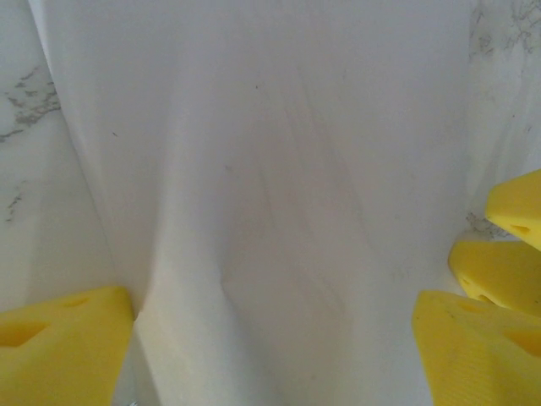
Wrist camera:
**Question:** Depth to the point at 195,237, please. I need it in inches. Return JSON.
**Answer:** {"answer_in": 4.1}

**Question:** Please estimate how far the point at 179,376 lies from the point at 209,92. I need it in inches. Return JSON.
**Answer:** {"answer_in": 3.5}

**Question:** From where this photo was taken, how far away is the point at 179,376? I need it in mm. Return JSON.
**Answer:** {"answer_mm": 103}

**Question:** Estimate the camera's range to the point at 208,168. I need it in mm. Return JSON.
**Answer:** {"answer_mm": 104}

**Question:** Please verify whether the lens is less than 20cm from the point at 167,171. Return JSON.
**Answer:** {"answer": true}

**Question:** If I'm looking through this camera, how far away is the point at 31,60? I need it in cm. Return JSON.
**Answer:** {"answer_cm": 7.9}

